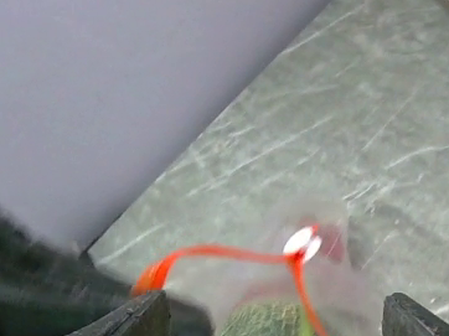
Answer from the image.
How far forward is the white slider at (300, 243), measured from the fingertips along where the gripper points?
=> 7cm
